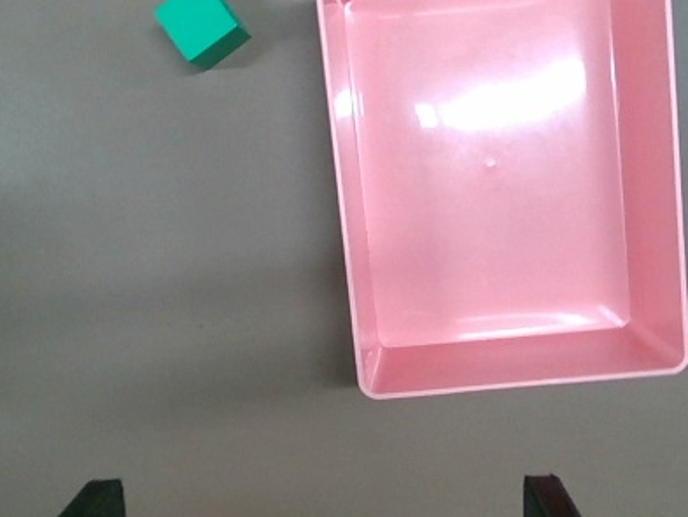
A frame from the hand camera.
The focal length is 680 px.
Question: From the pink tray at (506,361), how far is the spot at (373,41)? Answer in cm.
Answer: about 28.2 centimeters

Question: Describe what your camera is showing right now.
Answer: An empty pink plastic tray and a green block sit on a grey surface, with two dark gripper tips at the bottom edge.

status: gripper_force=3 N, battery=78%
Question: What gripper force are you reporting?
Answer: My gripper force is 3 N.

Question: Find the distance between the spot at (105,495) and the spot at (268,339). Answer in cm.
Answer: about 46.1 centimeters

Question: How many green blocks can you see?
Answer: There is one green block.

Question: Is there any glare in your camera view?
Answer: Yes, bright glare on shiny plastic.

